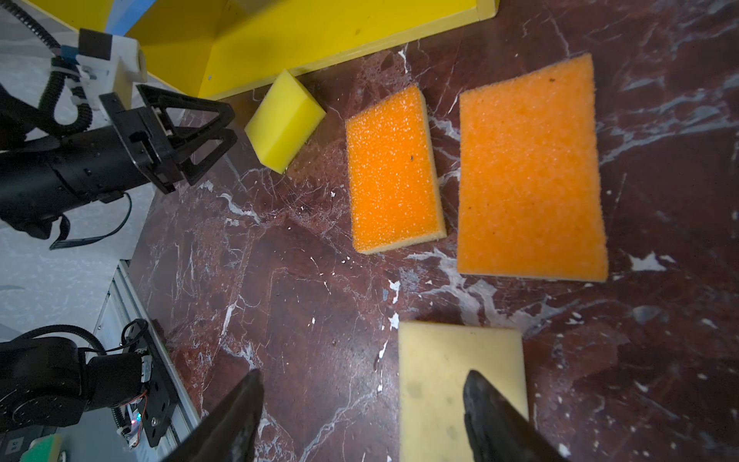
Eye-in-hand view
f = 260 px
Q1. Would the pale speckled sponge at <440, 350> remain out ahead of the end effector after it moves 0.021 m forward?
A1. Yep.

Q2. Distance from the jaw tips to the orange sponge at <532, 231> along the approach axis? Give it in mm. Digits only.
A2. 64

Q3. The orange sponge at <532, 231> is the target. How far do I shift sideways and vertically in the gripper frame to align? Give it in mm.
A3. 96 to the right, 24 up

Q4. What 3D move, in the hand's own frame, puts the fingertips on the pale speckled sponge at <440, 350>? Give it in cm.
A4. 4.9 to the right, 4.0 down, 4.6 forward

